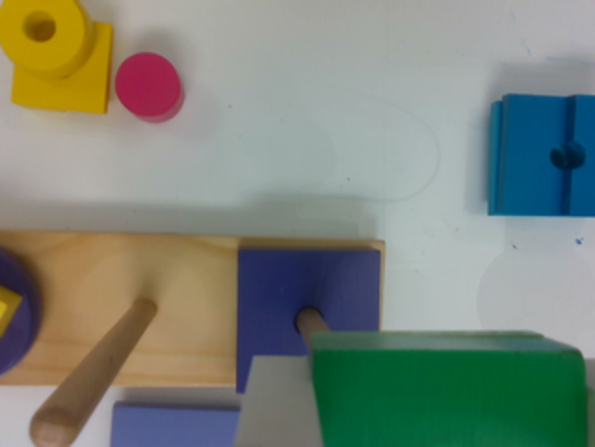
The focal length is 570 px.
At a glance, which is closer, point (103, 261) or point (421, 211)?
point (103, 261)

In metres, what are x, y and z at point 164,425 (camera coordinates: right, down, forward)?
(-0.078, 0.118, 0.335)

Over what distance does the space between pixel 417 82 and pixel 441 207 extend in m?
0.078

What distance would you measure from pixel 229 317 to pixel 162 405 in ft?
0.227

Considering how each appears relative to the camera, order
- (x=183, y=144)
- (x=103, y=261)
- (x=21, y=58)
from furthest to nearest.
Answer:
(x=183, y=144), (x=103, y=261), (x=21, y=58)

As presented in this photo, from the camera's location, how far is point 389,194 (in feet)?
1.158

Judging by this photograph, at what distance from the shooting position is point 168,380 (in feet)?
1.072

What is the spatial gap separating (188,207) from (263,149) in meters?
0.057

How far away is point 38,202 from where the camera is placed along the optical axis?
334 mm

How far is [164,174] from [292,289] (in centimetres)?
10.4

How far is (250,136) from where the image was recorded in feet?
1.127

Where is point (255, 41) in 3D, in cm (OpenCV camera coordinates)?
(-2.6, -10.8, 34.1)

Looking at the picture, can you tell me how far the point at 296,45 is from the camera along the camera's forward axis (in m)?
0.344

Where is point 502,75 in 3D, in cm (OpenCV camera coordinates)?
(12.6, -9.1, 35.6)

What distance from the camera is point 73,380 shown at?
0.636 feet

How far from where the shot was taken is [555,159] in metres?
0.339

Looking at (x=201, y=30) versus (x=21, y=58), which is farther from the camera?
(x=201, y=30)

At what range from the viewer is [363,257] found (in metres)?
0.315

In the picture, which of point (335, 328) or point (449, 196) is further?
point (449, 196)

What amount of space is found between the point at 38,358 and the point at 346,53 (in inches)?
9.84

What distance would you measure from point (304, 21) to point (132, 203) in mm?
149

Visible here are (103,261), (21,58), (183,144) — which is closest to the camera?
(21,58)

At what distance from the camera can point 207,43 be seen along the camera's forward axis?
13.34 inches
